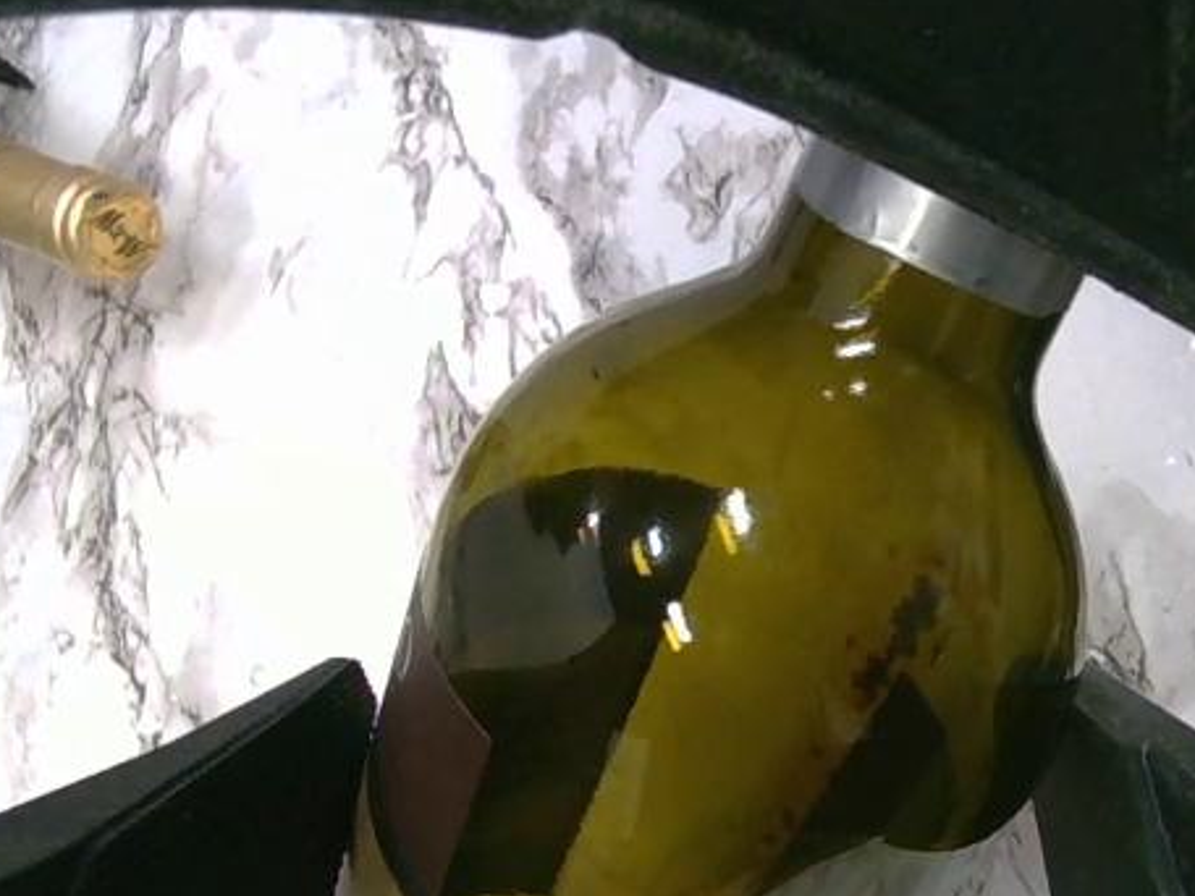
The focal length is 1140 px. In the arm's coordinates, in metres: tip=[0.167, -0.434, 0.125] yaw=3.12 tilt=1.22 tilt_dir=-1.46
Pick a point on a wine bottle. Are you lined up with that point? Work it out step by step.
Wine bottle: pixel (758, 637)
Spot straight below the gripper: (697, 686)
Offset right in the picture ≈ 0.022 m
Offset up in the picture ≈ -0.006 m, after correcting for the viewing angle (in raw pixels, the point is above the landing spot)
Picture right, in the arm's axes = (cos(yaw), sin(yaw)) = (cos(3.12), sin(3.12)) = (-1.000, 0.022)
Picture up, in the arm's axes = (-sin(yaw), cos(yaw)) = (-0.022, -1.000)
Move = offset right × picture right + offset up × picture up = 0.022 × (-1.000, 0.022) + (-0.006) × (-0.022, -1.000) = (-0.022, 0.006) m
Goal = tip + move = (0.167, -0.434) + (-0.022, 0.006) = (0.145, -0.428) m
Distance to move = √((-0.022)² + 0.006²) = 0.023 m
Lined up (within 0.02 m)? 0.023 ≥ 0.02, so no
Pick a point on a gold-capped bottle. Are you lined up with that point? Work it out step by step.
Gold-capped bottle: pixel (27, 195)
Spot straight below the gripper: (697, 686)
Offset right in the picture ≈ -0.210 m
Offset up in the picture ≈ 0.154 m
Picture right, in the arm's axes = (cos(yaw), sin(yaw)) = (cos(3.12), sin(3.12)) = (-1.000, 0.022)
Picture up, in the arm's axes = (-sin(yaw), cos(yaw)) = (-0.022, -1.000)
Move = offset right × picture right + offset up × picture up = -0.210 × (-1.000, 0.022) + 0.154 × (-0.022, -1.000) = (0.207, -0.159) m
Goal = tip + move = (0.167, -0.434) + (0.207, -0.159) = (0.374, -0.593) m
Distance to move = √(0.207² + (-0.159)²) = 0.261 m
Lined up (within 0.02 m)? 0.261 ≥ 0.02, so no
